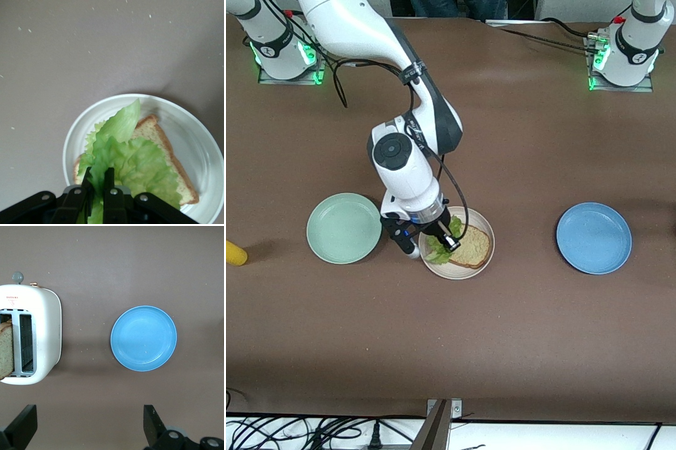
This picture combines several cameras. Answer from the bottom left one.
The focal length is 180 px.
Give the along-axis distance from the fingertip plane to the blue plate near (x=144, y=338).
Approximately 39 cm
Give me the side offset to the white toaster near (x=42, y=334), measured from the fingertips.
12 cm left
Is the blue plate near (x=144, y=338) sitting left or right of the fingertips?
Right
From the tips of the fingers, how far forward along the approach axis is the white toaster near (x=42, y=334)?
Approximately 23 cm
